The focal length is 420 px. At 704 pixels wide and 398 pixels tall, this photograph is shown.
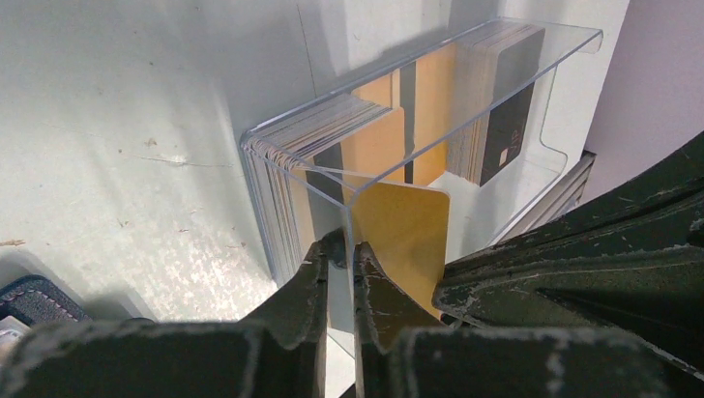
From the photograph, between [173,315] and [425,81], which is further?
[425,81]

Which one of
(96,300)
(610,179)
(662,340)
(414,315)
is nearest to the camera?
(414,315)

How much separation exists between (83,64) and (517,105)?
0.230m

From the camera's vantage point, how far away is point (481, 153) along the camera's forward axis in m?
0.250

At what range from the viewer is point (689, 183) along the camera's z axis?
4.18 inches

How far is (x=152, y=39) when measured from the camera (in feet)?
0.403

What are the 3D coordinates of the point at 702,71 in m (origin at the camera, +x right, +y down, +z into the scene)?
(0.394, -0.143, 0.467)

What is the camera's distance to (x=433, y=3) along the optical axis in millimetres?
210

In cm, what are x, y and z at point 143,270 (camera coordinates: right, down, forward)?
(-7.7, 2.6, 15.3)

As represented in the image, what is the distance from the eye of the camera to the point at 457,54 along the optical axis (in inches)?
9.00

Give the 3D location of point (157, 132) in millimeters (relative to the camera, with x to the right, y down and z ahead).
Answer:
(-64, -22, 136)

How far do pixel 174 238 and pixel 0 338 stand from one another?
0.058 metres

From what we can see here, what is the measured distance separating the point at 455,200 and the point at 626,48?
1.180ft

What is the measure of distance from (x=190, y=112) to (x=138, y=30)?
0.098ft

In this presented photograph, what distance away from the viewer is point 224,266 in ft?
0.593

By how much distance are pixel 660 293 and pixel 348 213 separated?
87mm

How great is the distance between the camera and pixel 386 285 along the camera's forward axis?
0.330 ft

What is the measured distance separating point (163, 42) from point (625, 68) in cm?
56.9

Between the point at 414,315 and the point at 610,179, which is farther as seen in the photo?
the point at 610,179

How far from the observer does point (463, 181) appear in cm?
32.0

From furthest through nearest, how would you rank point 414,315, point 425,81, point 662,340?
1. point 425,81
2. point 662,340
3. point 414,315

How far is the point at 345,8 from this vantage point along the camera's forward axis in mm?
171

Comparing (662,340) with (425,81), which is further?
(425,81)
